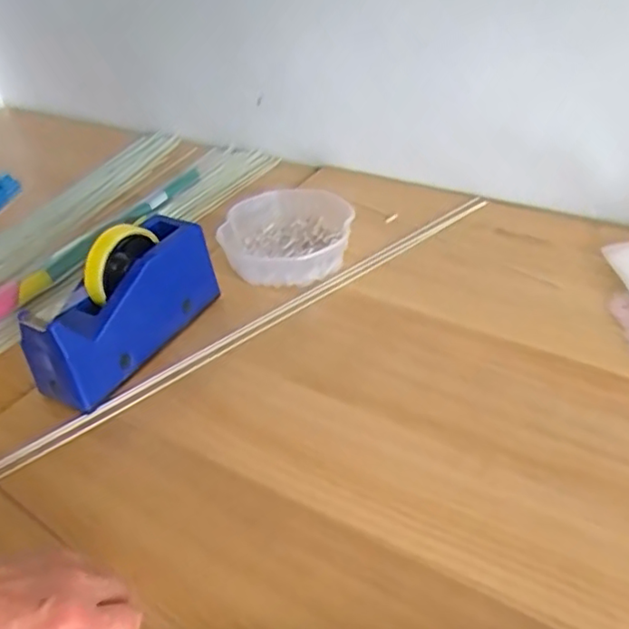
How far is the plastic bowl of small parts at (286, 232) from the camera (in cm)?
75.3
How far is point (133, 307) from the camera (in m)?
0.59
